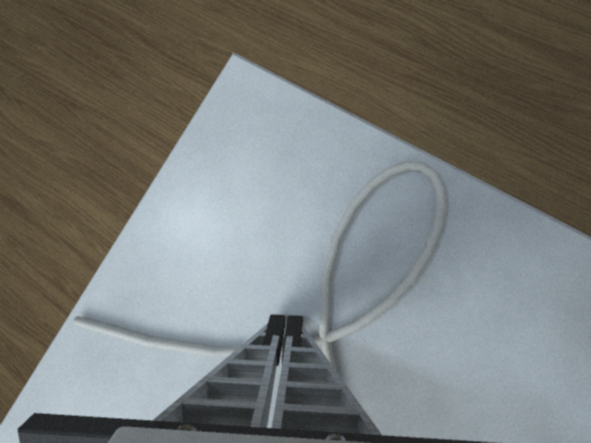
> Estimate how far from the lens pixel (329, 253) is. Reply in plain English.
About 15.4 cm from the camera.
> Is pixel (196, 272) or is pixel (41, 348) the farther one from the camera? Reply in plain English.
Looks like pixel (41, 348).
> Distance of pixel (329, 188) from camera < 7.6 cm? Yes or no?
no
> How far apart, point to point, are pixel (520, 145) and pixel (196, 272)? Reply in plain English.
Around 101.3 cm, point to point.
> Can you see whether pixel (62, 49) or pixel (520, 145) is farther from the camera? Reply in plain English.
Pixel (62, 49).
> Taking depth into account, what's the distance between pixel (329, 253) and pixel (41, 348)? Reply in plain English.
roughly 132.4 cm
